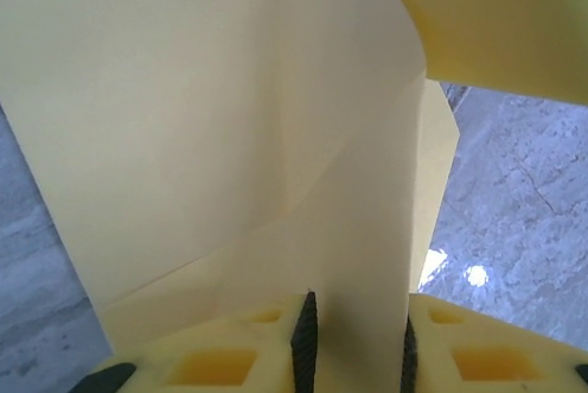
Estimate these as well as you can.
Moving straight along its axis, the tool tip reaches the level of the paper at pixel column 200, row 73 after 2.9 cm.
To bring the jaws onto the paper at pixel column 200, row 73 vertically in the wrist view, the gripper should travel 4.2 cm up.
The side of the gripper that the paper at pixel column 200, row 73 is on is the left.
